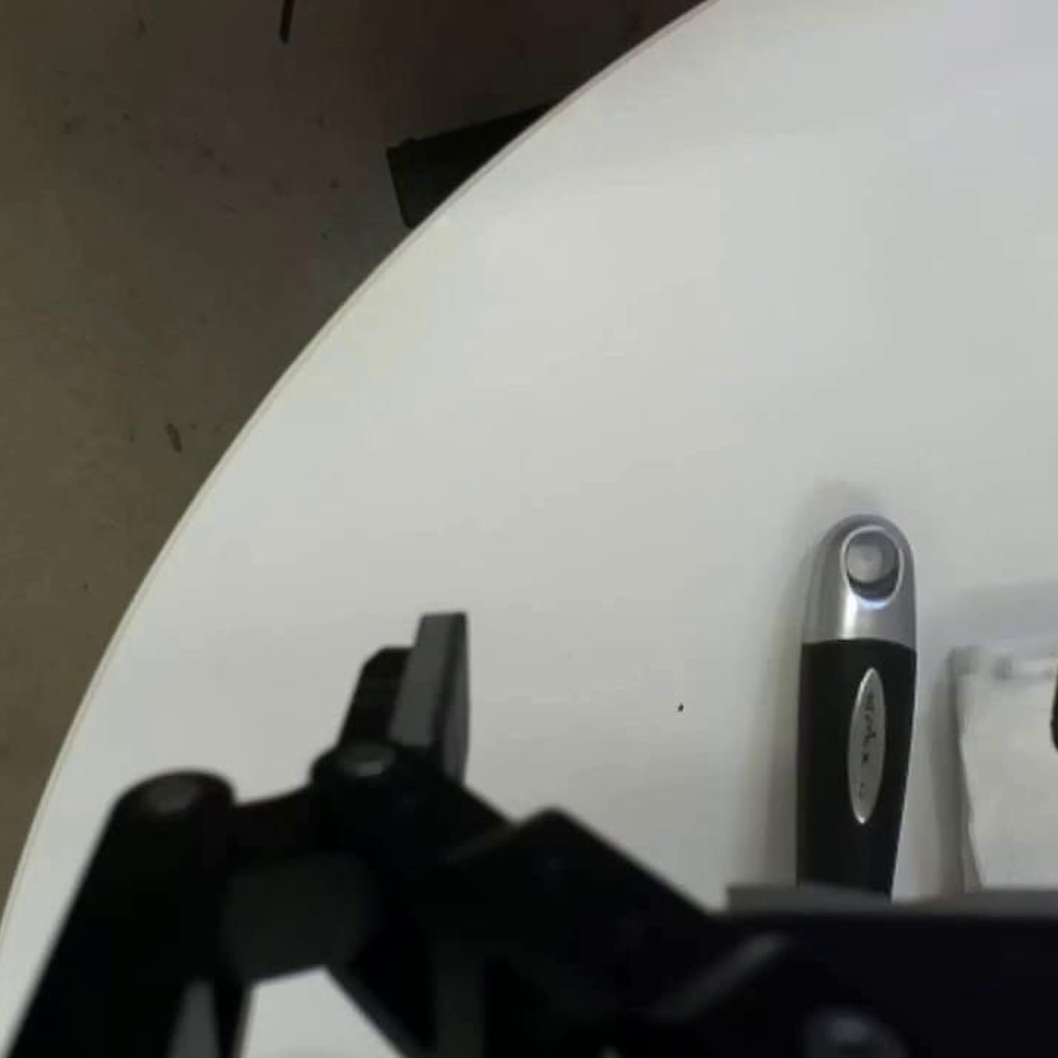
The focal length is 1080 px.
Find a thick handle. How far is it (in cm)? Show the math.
Pixel: (853, 703)
Opposite edges: (799, 761), (907, 768)
Apparent size = √((907 − 799)² + (768 − 761)²) = 108 px
Real size ≈ 2.8 cm
Depth = focal length × real size ÷ apparent size = 1080 × 2.8 ÷ 108 = 28.0 cm
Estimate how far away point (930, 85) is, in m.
0.30
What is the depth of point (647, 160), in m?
0.30
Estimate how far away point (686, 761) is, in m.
0.31
